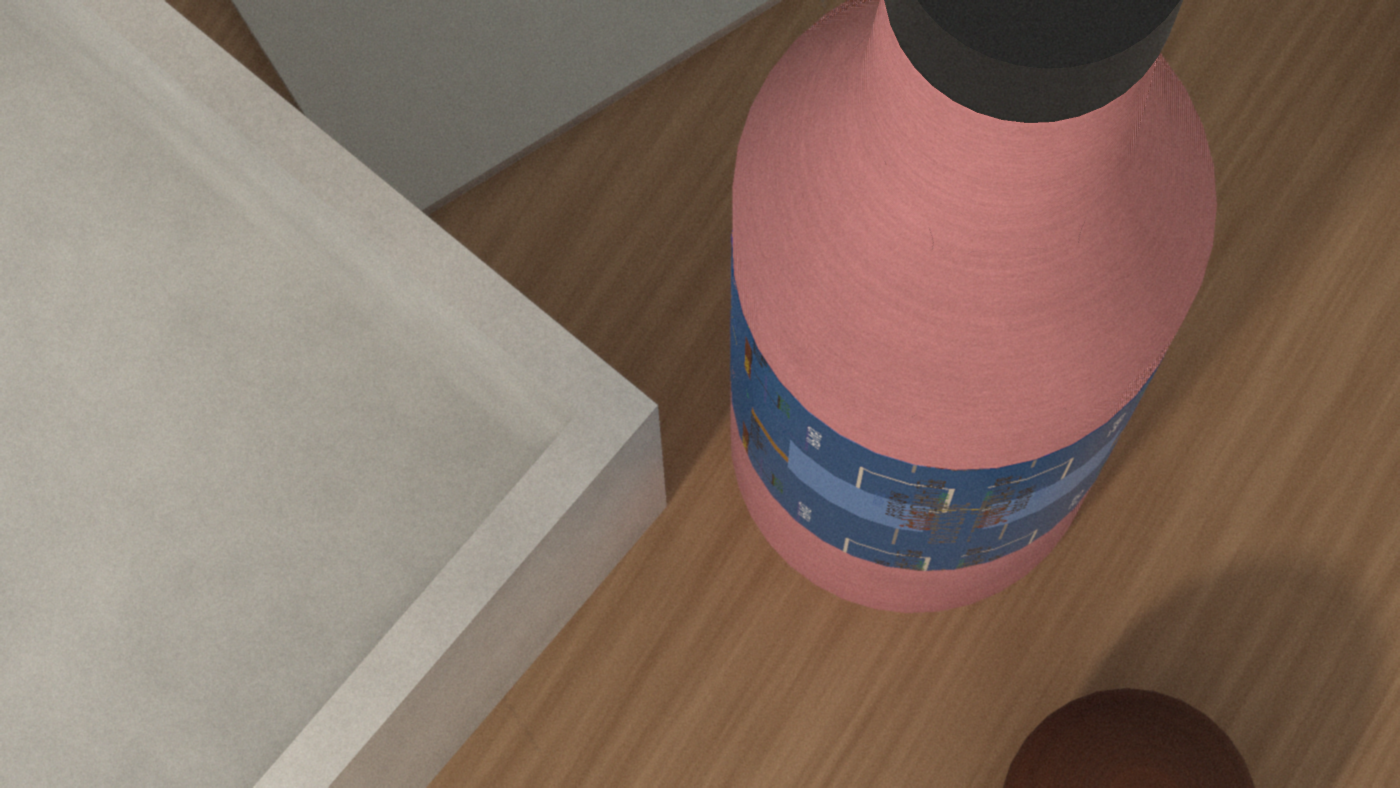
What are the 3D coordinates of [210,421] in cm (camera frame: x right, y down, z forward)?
(-8.1, 0.5, 53.9)

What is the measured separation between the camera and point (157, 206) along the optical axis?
547mm

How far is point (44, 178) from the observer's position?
54.8 centimetres

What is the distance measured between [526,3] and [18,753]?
0.492ft

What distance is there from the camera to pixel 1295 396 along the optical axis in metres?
0.542

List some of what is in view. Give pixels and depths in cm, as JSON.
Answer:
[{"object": "bottle", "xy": [955, 282], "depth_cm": 37.3}]

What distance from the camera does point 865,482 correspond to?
17.40 inches

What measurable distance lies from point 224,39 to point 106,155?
0.094 ft

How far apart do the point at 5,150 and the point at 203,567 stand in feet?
0.261

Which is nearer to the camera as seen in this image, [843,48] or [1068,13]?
[1068,13]

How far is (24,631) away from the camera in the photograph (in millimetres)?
531

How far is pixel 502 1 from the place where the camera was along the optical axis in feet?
1.816

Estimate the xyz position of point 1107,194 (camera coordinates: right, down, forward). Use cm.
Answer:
(4.6, -2.2, 36.6)

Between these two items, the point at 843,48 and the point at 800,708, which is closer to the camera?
the point at 843,48

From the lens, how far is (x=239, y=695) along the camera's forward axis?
20.81 inches

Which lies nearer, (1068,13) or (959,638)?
(1068,13)

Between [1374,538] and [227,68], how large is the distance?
20.2cm

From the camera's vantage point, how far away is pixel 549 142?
0.552 metres
